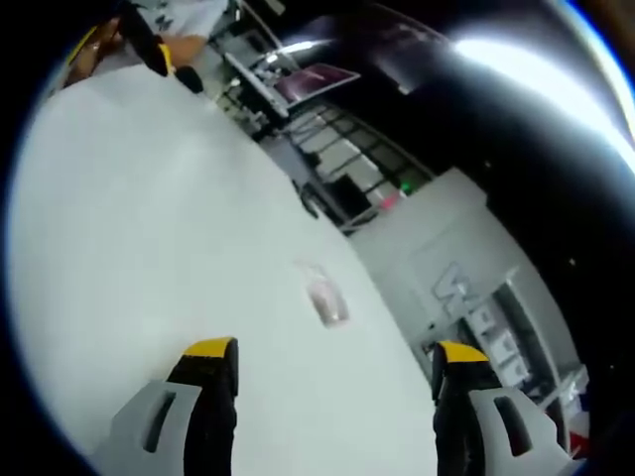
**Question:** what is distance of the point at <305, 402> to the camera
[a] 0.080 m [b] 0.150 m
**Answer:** b

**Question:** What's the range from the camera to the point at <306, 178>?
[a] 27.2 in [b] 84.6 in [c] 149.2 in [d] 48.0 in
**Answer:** b

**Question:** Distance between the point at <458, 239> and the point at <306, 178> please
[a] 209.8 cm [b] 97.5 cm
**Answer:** a

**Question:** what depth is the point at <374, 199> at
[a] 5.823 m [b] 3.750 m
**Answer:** b

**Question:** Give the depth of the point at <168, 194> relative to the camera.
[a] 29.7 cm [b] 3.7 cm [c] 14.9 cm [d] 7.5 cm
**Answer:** c

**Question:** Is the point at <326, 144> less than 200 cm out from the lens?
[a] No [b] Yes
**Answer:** a

